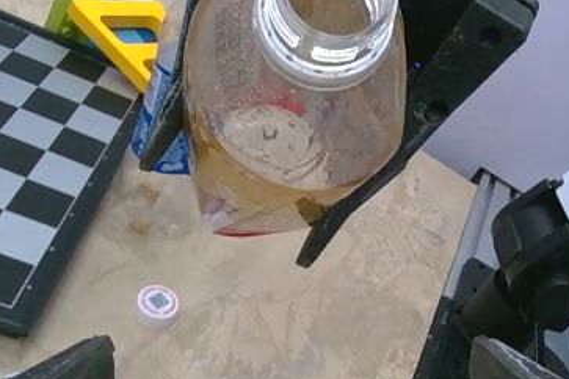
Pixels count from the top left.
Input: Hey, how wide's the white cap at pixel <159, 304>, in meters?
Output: roughly 0.028 meters
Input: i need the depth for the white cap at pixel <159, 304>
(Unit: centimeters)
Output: Approximately 41.4 centimeters.
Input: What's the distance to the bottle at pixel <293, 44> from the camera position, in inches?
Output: 5.3 inches.
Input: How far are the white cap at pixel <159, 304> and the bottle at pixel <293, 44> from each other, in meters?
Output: Just about 0.310 meters.
